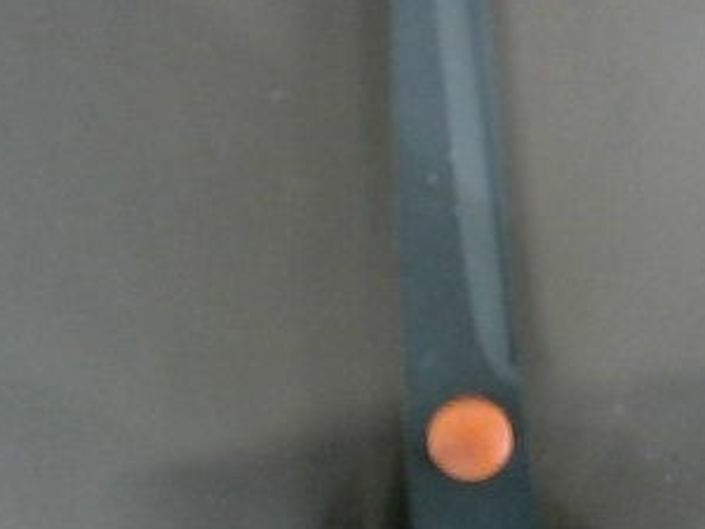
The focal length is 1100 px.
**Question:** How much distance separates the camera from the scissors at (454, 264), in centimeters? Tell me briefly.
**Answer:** Approximately 13.1 centimetres.

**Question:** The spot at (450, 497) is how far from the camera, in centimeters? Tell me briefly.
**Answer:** Depth: 13.2 centimetres.

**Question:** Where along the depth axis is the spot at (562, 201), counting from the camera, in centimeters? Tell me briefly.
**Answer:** Roughly 13.5 centimetres from the viewpoint.

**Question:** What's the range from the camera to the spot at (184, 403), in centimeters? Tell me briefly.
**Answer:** Roughly 14.1 centimetres from the viewpoint.

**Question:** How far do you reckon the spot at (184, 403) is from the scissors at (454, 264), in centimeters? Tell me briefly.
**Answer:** Straight line: 3.9 centimetres.

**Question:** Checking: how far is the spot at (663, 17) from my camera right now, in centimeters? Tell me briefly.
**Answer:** Somewhere near 13.1 centimetres.

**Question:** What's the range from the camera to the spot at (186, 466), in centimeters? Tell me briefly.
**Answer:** Close to 14.2 centimetres.

